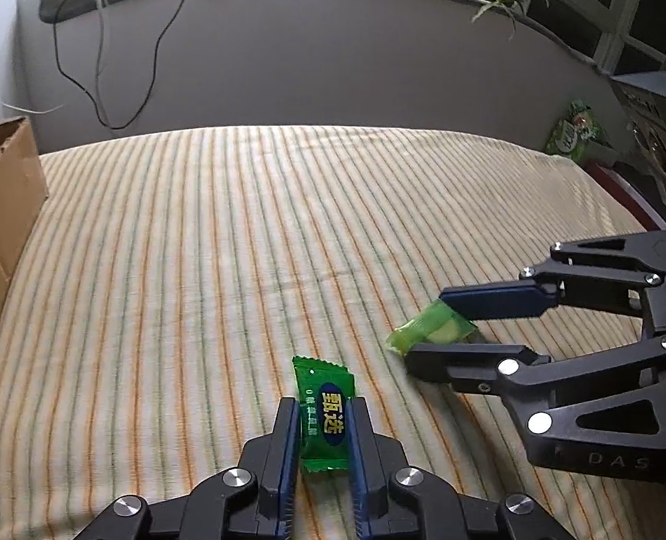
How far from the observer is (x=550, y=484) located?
0.372ft

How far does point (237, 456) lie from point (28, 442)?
8.7cm

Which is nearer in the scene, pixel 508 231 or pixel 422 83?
pixel 508 231

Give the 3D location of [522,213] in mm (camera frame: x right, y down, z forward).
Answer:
(157, -51, 269)

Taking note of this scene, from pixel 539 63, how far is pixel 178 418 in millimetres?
929

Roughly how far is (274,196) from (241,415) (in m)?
0.142

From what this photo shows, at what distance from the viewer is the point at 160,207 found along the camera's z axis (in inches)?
7.85

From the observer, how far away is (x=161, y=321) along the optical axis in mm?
144

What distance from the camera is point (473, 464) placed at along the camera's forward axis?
0.119 m

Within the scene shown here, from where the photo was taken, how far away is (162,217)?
7.61 inches

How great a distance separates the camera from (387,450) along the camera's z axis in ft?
0.282

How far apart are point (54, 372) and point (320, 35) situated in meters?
0.619

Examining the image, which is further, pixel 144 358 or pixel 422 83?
pixel 422 83

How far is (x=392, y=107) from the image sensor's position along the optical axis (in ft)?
2.192

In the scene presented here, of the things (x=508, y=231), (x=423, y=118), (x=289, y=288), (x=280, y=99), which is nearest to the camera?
(x=289, y=288)

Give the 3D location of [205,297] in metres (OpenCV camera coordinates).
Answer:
(-0.059, 0.012, 0.158)

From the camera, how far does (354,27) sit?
0.531 m

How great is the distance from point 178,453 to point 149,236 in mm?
122

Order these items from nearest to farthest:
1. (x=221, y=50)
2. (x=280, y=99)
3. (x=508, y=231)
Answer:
(x=508, y=231), (x=221, y=50), (x=280, y=99)

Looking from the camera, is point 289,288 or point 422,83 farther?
point 422,83

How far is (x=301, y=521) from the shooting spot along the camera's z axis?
0.096 meters

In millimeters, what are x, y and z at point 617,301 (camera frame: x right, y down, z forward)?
(126, 9, 123)

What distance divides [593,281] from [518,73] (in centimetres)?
76.4
